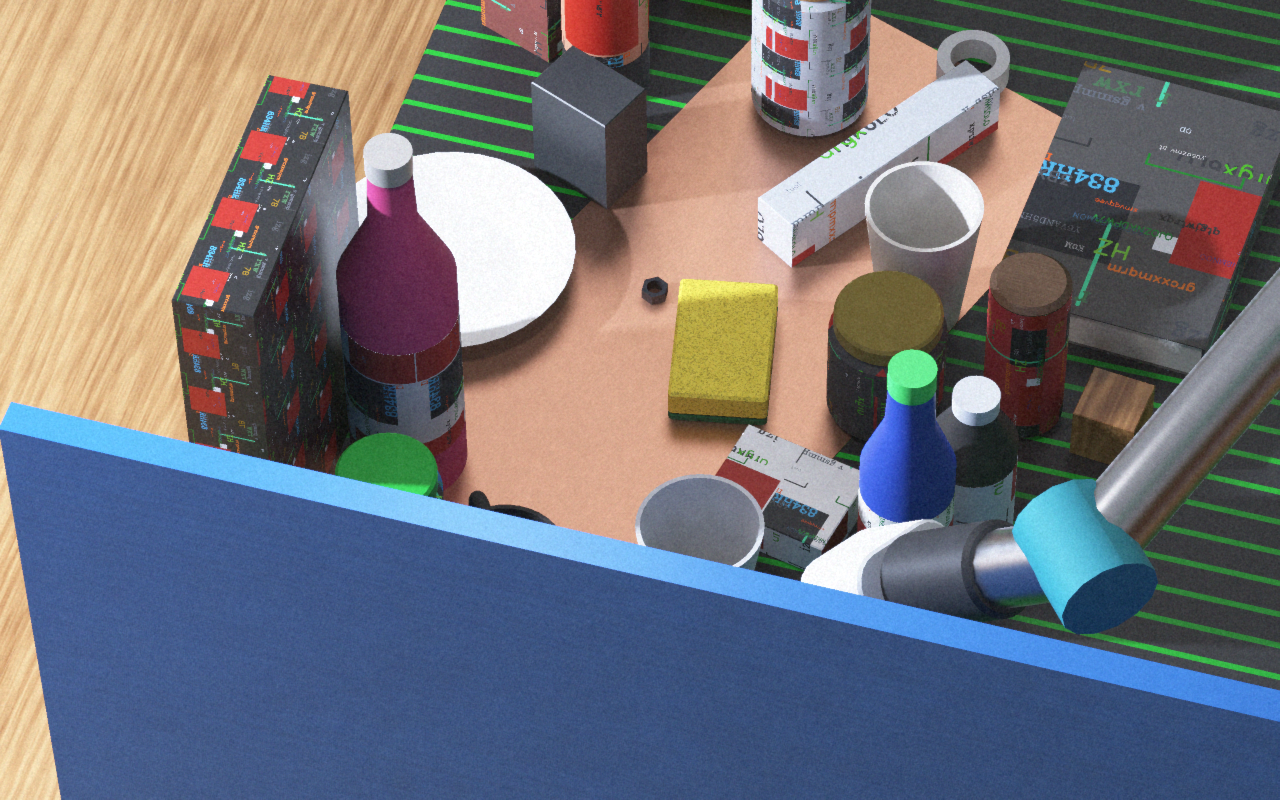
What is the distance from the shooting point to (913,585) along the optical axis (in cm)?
307.6

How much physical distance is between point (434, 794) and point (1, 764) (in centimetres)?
108.8

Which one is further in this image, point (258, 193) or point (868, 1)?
point (868, 1)

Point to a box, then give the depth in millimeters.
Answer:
(589, 127), 3572 millimeters

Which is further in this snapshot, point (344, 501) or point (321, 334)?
point (321, 334)

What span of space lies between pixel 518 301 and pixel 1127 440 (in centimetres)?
42.1

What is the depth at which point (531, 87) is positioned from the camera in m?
3.588

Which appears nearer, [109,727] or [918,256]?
[109,727]

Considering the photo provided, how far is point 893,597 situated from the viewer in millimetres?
3092

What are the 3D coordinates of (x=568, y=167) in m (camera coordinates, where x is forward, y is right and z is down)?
(3.622, -0.048, -0.158)

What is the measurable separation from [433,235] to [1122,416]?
0.473 metres

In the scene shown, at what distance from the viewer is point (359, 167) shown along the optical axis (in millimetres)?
4544

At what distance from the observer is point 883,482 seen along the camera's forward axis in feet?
10.811

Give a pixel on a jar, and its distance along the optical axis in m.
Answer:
(871,340), 3.429 m

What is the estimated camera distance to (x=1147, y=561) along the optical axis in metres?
2.980

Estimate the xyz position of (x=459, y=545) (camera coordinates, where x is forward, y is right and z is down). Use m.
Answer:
(2.942, -0.099, 0.080)

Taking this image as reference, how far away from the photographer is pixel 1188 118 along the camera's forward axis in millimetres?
3631

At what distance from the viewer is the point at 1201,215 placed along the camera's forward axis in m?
3.577

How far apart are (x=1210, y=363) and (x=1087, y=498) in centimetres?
10.8
